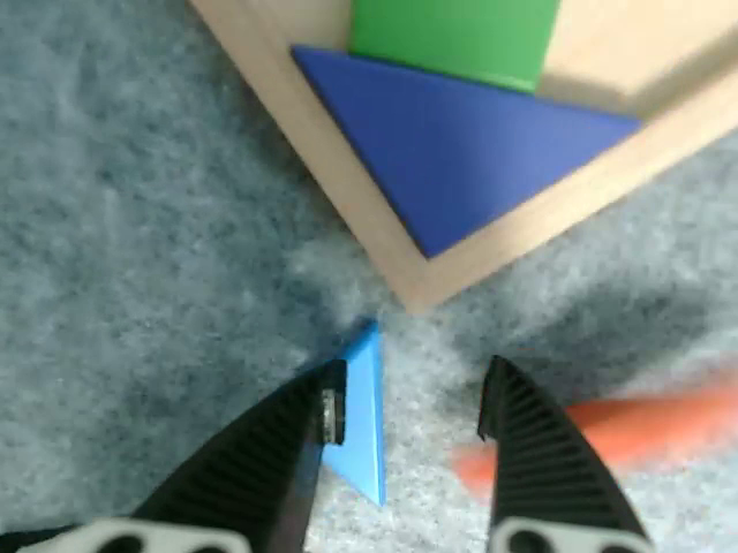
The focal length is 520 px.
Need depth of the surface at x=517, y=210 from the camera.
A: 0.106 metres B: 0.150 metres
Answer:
A
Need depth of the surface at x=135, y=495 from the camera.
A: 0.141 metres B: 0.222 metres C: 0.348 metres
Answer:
A
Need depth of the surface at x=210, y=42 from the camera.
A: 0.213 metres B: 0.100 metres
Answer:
B
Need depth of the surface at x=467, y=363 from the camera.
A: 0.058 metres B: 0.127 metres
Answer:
B
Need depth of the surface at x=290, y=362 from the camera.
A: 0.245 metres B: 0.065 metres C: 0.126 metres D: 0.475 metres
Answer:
C
